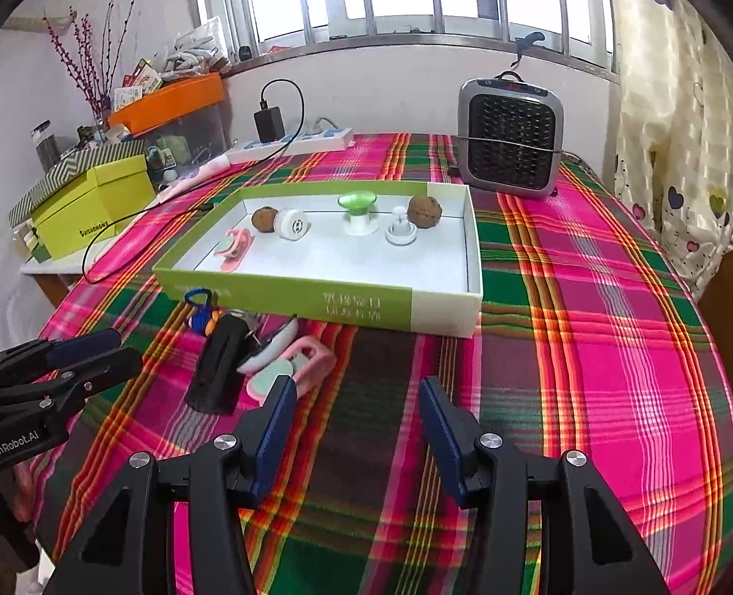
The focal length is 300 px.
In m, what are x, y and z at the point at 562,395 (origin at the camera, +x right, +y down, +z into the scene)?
(0.111, 0.054, 0.137)

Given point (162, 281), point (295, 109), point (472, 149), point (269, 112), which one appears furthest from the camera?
point (295, 109)

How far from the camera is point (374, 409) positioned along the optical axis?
0.147 m

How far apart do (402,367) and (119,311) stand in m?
0.272

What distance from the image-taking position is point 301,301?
18.0cm

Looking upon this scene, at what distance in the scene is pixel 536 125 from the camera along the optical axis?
0.235 metres

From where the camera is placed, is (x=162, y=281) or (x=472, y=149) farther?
(x=472, y=149)

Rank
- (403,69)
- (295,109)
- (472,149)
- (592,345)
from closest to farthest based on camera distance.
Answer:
1. (592,345)
2. (472,149)
3. (403,69)
4. (295,109)

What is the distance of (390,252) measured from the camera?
0.238 metres

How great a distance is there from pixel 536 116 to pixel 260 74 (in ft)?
2.018

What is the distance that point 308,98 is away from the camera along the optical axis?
56.6 centimetres

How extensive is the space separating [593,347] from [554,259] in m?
0.089

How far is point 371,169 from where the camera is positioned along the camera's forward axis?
0.383 metres

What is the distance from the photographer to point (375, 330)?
18.2 cm

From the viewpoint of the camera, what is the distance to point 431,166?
0.381 m

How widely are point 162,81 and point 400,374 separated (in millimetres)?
673

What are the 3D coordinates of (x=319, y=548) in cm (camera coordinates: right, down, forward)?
(-1.9, 10.8, 9.5)

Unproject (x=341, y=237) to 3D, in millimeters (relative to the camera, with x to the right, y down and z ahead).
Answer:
(-22, -53, 261)

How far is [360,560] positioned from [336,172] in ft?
1.353

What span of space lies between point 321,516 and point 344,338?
0.103 metres

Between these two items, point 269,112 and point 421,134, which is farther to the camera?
point 421,134

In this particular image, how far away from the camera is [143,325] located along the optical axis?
0.681 feet

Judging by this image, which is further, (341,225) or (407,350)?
(341,225)
